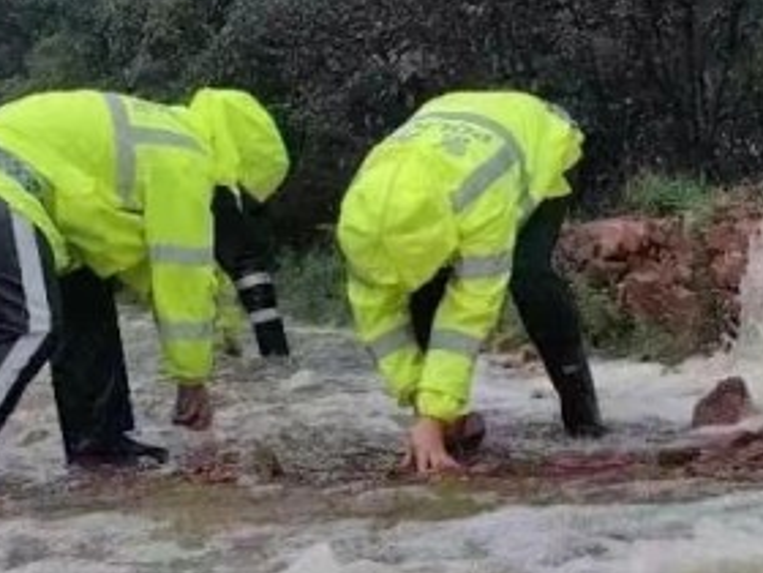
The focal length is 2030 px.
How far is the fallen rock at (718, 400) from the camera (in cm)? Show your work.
Edges: (692, 411), (754, 411)
Physical span ≈ 22.1 cm
Apparent span = 754 − 692 = 62 px
Depth = focal length × physical span ÷ apparent span = 2030 × 22.1 ÷ 62 = 723.6 cm
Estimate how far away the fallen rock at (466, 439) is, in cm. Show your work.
Edges: (467, 413), (466, 461)
Physical span ≈ 15.2 cm
Apparent span = √((467 − 466)² + (461 − 413)²) = 48 px
Depth = focal length × physical span ÷ apparent span = 2030 × 15.2 ÷ 48 = 642.8 cm
